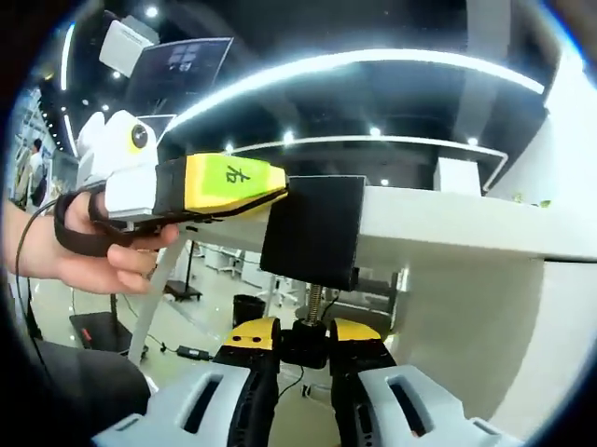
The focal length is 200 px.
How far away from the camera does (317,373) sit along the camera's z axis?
2.940 feet

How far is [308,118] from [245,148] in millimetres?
1697

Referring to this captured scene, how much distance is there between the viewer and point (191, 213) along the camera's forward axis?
0.275ft

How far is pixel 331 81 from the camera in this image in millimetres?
2123

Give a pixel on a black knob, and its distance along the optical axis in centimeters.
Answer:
(306,344), 9.0 centimeters

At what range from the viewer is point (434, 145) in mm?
2567

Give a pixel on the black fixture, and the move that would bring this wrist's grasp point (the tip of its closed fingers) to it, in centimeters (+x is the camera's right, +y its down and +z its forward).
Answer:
(313, 232), offset (-0.8, -5.2, -3.6)

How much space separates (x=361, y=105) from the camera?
2429mm

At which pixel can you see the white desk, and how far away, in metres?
(448, 218), 0.070 metres

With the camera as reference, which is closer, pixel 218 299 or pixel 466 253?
pixel 466 253

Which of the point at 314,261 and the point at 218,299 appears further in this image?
the point at 218,299

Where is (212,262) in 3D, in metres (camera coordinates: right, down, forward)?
(-1.700, 0.663, 3.178)

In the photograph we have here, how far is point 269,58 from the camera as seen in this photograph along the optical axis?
1.90 metres

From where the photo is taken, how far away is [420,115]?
87.70 inches

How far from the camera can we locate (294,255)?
9.3 cm

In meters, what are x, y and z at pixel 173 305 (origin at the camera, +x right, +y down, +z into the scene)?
(-1.148, 0.697, 1.300)

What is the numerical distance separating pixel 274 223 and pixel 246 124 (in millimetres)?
3865

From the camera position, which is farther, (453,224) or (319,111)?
(319,111)

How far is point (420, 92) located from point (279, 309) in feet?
10.85

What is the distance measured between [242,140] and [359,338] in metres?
4.34
